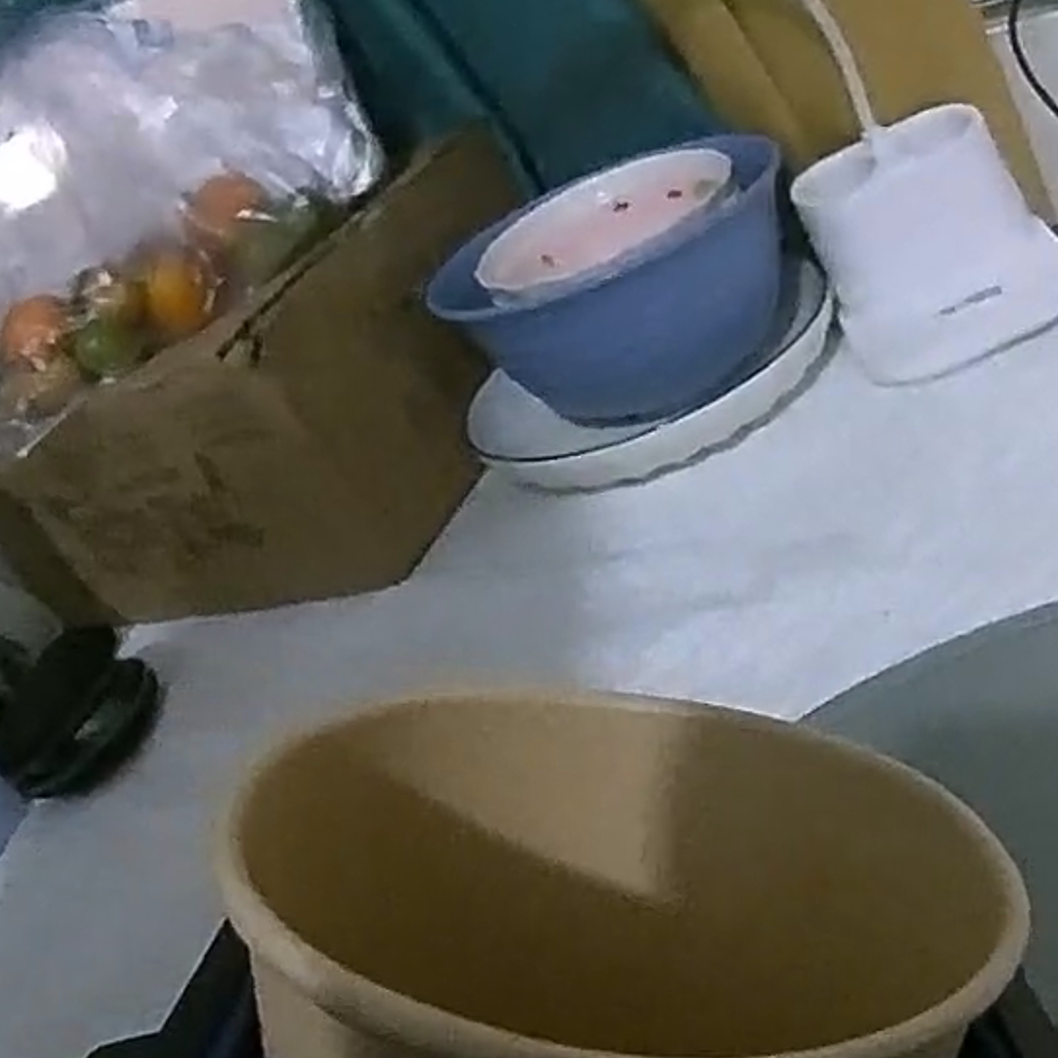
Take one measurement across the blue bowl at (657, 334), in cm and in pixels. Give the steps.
Physical span ~ 13.0 cm
Edges: (489, 354), (784, 240)
Span in pixels = sqrt((784 - 489)**2 + (354 - 240)**2) = 316 px
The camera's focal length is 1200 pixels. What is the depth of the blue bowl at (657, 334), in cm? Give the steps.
Depth = focal length * physical span / span in pixels = 1200 * 13.0 / 316 = 49.4 cm
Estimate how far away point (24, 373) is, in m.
0.485
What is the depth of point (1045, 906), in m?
0.251
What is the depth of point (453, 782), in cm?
12.8
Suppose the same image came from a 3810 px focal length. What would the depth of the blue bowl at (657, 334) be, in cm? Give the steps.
Depth = focal length * physical span / span in pixels = 3810 * 13.0 / 316 = 156.7 cm
